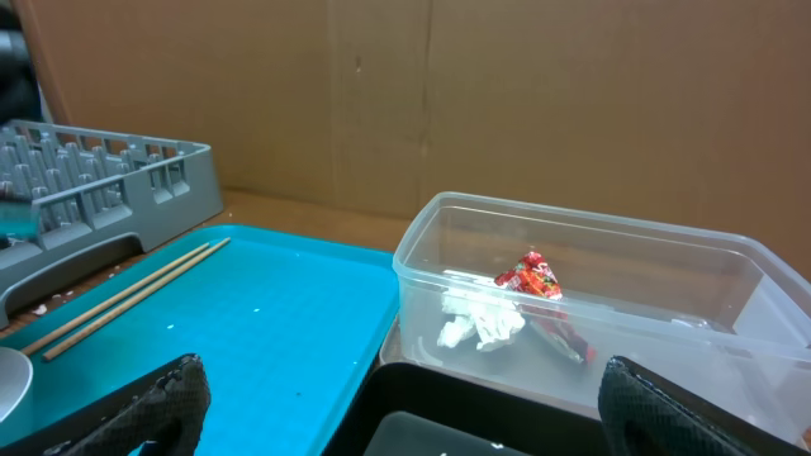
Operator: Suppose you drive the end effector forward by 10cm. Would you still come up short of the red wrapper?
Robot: yes
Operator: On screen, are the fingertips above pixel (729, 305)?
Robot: No.
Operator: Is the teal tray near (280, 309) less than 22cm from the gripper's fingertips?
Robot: no
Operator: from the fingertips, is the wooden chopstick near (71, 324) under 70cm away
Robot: yes
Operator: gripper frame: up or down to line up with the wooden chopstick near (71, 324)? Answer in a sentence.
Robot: In the gripper's own frame, the vertical direction toward the wooden chopstick near (71, 324) is down.
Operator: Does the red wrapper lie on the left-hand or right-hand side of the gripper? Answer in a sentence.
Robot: In this image, the red wrapper sits on the gripper's right.
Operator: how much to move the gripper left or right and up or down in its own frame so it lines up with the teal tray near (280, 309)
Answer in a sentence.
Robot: To center the teal tray near (280, 309) on the tool axis, the gripper moves 12.6cm to the left and 18.0cm down.
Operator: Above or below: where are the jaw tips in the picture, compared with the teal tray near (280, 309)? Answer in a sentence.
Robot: In the picture, the jaw tips are below the teal tray near (280, 309).
